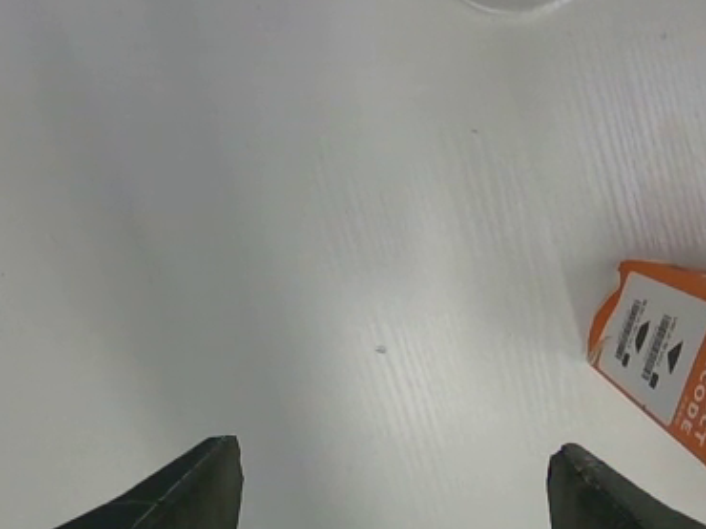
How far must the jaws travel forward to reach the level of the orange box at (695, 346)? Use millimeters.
about 99 millimeters

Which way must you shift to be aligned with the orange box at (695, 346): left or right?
right

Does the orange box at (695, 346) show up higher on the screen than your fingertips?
yes

